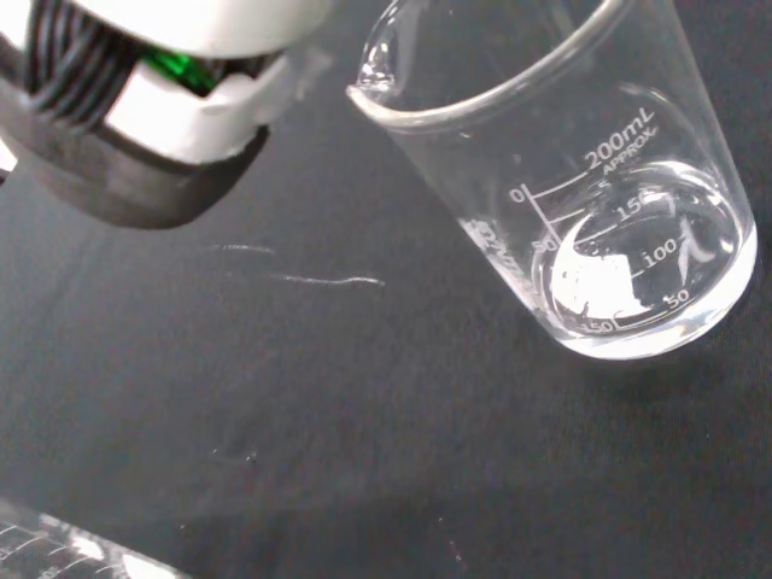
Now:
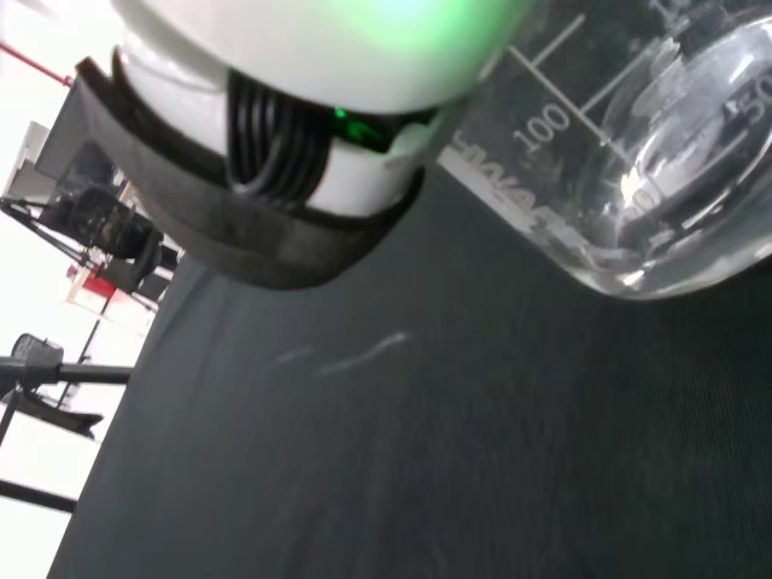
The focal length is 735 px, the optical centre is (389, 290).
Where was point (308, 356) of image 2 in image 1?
[265, 257]
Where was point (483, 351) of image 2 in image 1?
[449, 323]
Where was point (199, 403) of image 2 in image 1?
[120, 250]
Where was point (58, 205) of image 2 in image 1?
out of view
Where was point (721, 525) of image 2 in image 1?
[601, 492]
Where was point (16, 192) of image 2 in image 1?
out of view
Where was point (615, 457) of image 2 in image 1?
[541, 432]
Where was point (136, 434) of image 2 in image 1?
[24, 251]
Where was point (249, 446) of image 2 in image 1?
[191, 315]
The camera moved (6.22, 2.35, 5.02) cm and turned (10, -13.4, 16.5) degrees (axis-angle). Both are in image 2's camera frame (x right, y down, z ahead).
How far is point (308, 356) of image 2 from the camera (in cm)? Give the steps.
Match in image 1: (265, 257)
Lens distortion: small
With the camera's turn undone = (265, 257) rotated by (-10, 13.4, -16.5) degrees = (450, 396)
Shift in x = 450 - 308 = 142 px
Pixels from centre = 450 - 389 = 61 px
Depth = (focal length · move right - pixels from centre · move ahead) / shift = (735 · 6.22 - 61 · 5.02) / 142 = (4571.7 - 306.22) / 142 = 4265.48 / 142 = 30.0 cm
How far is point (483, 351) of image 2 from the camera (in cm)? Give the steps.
Match in image 1: (449, 323)
Lens distortion: small
With the camera's turn undone = (449, 323) rotated by (-10, 13.4, -16.5) degrees = (657, 412)
Shift in x = 657 - 483 = 174 px
Pixels from centre = 657 - 389 = 268 px
Depth = (focal length · move right - pixels from centre · move ahead) / shift = (735 · 6.22 - 268 · 5.02) / 174 = (4571.7 - 1345.36) / 174 = 3226.34 / 174 = 18.5 cm
